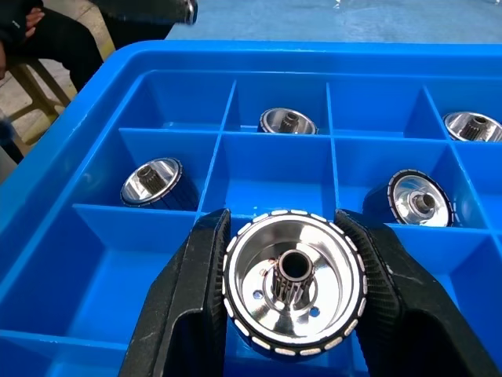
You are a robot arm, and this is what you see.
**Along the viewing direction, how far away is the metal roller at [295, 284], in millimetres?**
approx. 73 mm

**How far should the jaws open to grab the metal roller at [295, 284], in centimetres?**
approx. 3.4 cm

